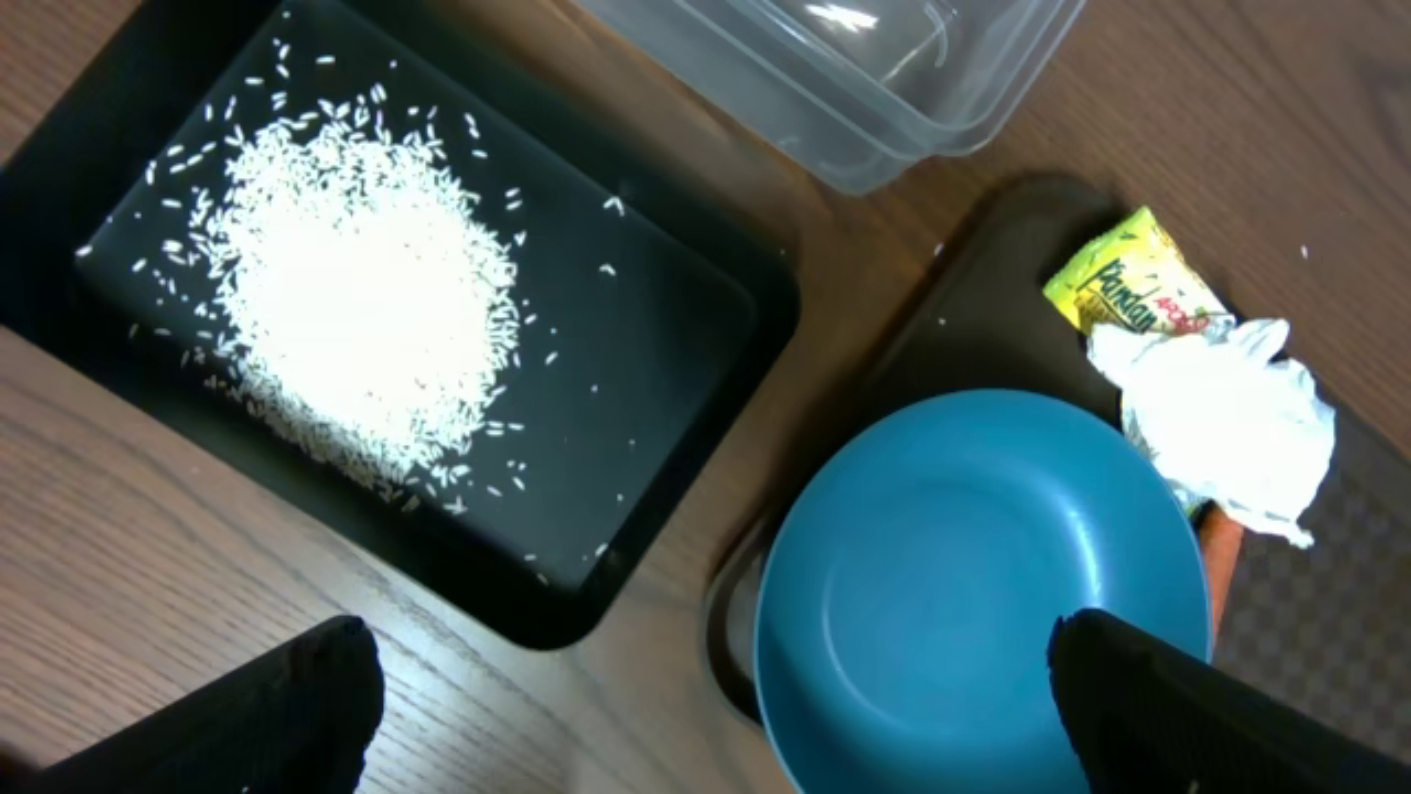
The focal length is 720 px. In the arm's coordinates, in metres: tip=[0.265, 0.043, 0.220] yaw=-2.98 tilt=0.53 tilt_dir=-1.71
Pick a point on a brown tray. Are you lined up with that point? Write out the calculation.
Brown tray: at (1315, 642)
Going straight down, the gripper lands at: (623, 496)
Gap right in the picture ≈ 0.358 m
Gap up in the picture ≈ -0.078 m
Picture right, in the arm's axes = (cos(yaw), sin(yaw)) = (cos(-2.98), sin(-2.98)) = (-0.987, -0.161)
Picture up, in the arm's axes = (-sin(yaw), cos(yaw)) = (0.161, -0.987)
Move = gap right · picture right + gap up · picture up = 0.358 · (-0.987, -0.161) + (-0.078) · (0.161, -0.987) = (-0.366, 0.019) m
Target = tip + move = (0.265, 0.043) + (-0.366, 0.019) = (-0.101, 0.062) m
Length of the move = √((-0.366)² + 0.019²) = 0.366 m
Lined up (within 0.02 m)? 0.366 ≥ 0.02, so no
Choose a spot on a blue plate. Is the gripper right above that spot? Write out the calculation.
Blue plate: at (986, 519)
Going straight down, the gripper lands at: (623, 496)
Gap right in the picture ≈ 0.171 m
Gap up in the picture ≈ -0.012 m
Picture right, in the arm's axes = (cos(yaw), sin(yaw)) = (cos(-2.98), sin(-2.98)) = (-0.987, -0.161)
Picture up, in the arm's axes = (-sin(yaw), cos(yaw)) = (0.161, -0.987)
Move = gap right · picture right + gap up · picture up = 0.171 · (-0.987, -0.161) + (-0.012) · (0.161, -0.987) = (-0.171, -0.016) m
Target = tip + move = (0.265, 0.043) + (-0.171, -0.016) = (0.094, 0.027) m
Length of the move = √((-0.171)² + (-0.016)²) = 0.172 m
Lined up (within 0.02 m)? 0.172 ≥ 0.02, so no
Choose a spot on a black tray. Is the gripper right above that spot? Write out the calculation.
Black tray: at (669, 334)
Going straight down, the gripper lands at: (623, 496)
Gap right in the picture ≈ 0.020 m
Gap up in the picture ≈ 0.073 m
Picture right, in the arm's axes = (cos(yaw), sin(yaw)) = (cos(-2.98), sin(-2.98)) = (-0.987, -0.161)
Picture up, in the arm's axes = (-sin(yaw), cos(yaw)) = (0.161, -0.987)
Move = gap right · picture right + gap up · picture up = 0.020 · (-0.987, -0.161) + 0.073 · (0.161, -0.987) = (-0.008, -0.075) m
Target = tip + move = (0.265, 0.043) + (-0.008, -0.075) = (0.257, -0.032) m
Length of the move = √((-0.008)² + (-0.075)²) = 0.075 m
Lined up (within 0.02 m)? 0.075 ≥ 0.02, so no
